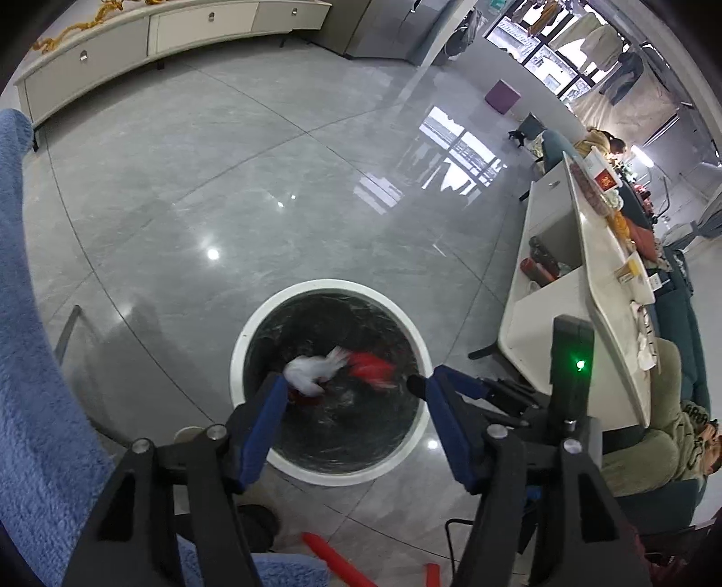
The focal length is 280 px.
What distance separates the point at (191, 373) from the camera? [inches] The range from the camera to the point at (191, 373) is 18.4 inches.
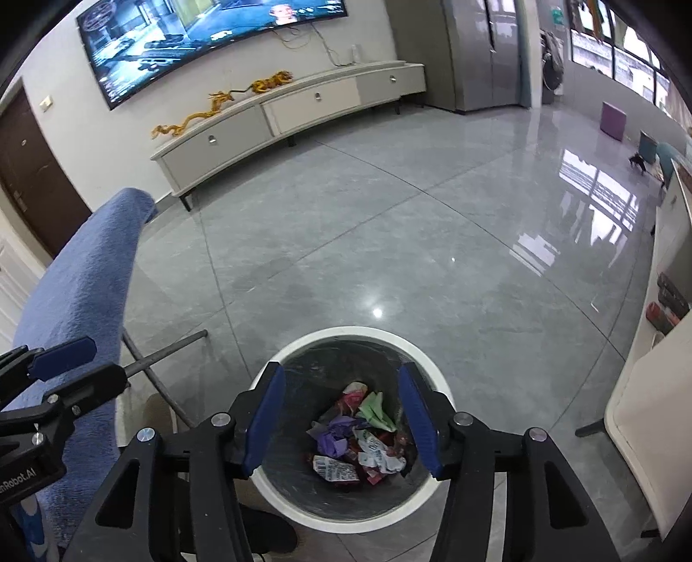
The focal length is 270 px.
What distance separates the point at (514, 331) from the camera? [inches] The range from the camera to the point at (514, 331) is 21.6 inches.
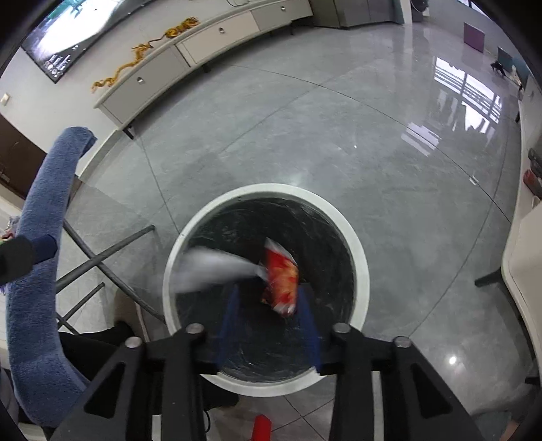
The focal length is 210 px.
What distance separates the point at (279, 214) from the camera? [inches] The range from the camera to the point at (279, 214) is 11.4 inches.
